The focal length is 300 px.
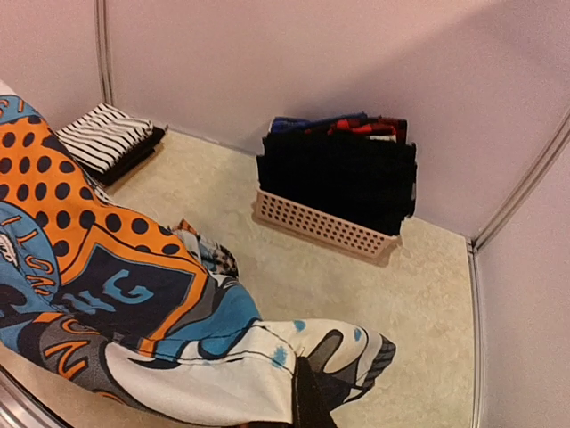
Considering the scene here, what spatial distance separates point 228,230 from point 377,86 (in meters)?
0.428

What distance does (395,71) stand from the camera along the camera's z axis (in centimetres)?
54.6

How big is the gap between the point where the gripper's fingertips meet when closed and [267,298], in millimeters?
432

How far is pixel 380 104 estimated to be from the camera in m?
0.605

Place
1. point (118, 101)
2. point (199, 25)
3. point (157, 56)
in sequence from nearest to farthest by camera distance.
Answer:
point (199, 25), point (157, 56), point (118, 101)

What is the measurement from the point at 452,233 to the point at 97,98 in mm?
1111

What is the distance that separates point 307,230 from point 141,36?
2.161 ft

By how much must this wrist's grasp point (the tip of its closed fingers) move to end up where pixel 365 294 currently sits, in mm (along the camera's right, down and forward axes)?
(149, 103, 459)

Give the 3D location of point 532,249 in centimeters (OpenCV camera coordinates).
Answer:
(53.2, 7.9, 50.7)

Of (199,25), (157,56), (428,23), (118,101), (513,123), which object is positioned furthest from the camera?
(118,101)

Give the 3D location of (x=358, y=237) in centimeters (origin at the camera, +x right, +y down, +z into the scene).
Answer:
(14.0, 4.8, 58.0)

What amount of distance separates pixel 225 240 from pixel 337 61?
430 millimetres

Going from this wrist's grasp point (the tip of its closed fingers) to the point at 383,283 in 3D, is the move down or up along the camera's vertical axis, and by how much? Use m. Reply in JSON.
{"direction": "down", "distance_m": 0.090}

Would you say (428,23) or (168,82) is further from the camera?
(168,82)

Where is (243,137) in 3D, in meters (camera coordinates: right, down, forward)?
(-0.112, -0.195, 0.773)

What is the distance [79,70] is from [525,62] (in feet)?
3.570

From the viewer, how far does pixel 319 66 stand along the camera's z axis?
59.2 centimetres

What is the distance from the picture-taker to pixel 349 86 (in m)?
0.599

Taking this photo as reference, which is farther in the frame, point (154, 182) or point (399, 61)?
point (154, 182)

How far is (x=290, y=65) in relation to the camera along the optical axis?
0.608 meters

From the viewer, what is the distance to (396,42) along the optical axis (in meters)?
0.505

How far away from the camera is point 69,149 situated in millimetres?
565

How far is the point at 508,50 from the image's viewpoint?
42.4cm

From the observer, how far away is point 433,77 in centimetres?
52.5

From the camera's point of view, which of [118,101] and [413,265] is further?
[118,101]

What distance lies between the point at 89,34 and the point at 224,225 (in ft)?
2.218

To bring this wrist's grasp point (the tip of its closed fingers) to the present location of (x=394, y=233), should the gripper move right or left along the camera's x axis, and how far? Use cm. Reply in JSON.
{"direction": "right", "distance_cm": 20.6}
